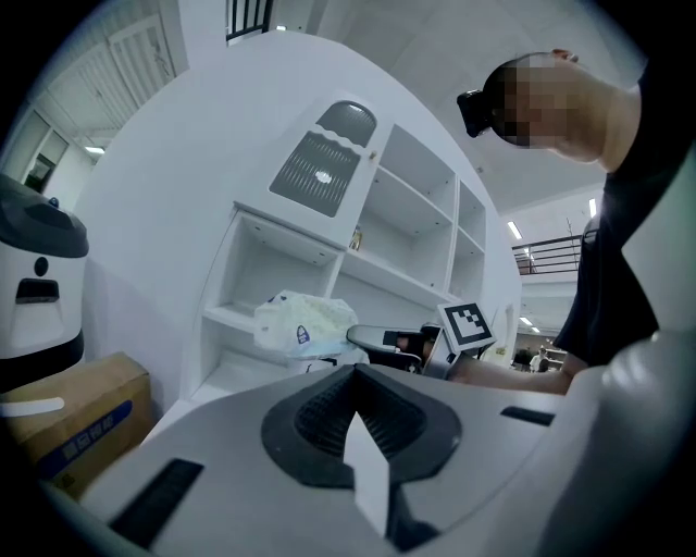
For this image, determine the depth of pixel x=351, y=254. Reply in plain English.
I'd say 0.424 meters.
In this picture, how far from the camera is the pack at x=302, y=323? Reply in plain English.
About 0.209 meters.
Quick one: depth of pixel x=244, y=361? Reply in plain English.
It's roughly 0.499 meters from the lens.
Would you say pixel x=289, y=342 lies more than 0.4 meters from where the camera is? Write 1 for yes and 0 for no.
0
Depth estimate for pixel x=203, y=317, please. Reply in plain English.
Around 0.297 meters.
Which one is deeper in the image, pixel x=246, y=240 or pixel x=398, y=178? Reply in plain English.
Pixel x=398, y=178 is the farther one.
